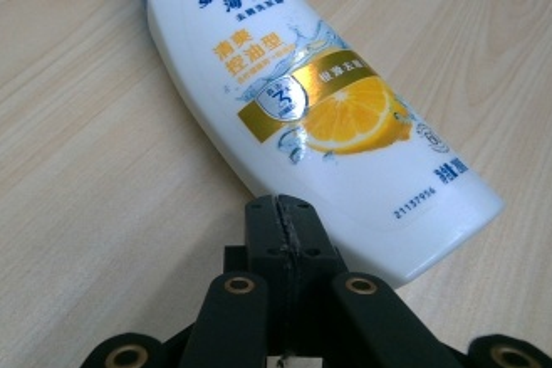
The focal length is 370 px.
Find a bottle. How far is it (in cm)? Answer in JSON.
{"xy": [322, 140], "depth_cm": 10.5}
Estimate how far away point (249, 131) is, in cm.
11.1
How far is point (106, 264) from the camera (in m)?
0.116
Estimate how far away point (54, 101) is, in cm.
14.0
